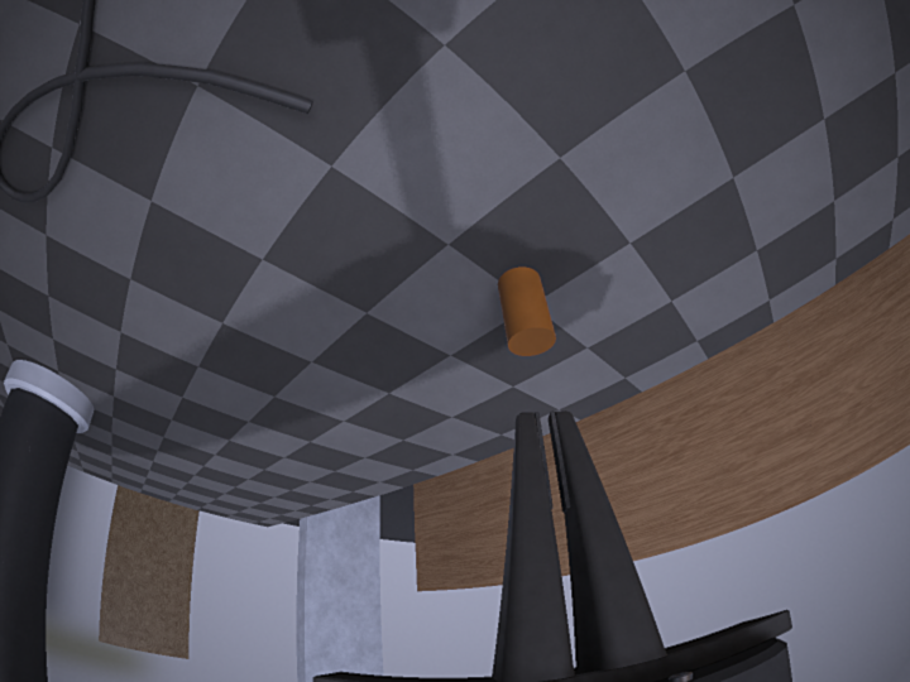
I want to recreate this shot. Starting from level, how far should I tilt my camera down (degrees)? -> 36
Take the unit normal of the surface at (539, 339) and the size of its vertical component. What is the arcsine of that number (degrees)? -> 90
